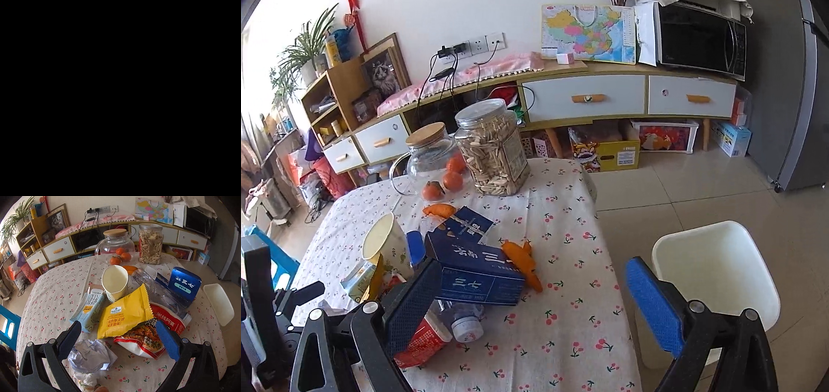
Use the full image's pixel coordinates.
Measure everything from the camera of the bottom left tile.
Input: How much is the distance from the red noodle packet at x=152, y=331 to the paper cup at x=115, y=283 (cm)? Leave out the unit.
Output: 10.9
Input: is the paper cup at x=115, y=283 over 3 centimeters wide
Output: yes
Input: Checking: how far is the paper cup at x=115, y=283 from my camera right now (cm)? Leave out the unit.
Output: 17.6
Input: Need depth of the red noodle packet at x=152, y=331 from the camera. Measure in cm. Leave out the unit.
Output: 12.8
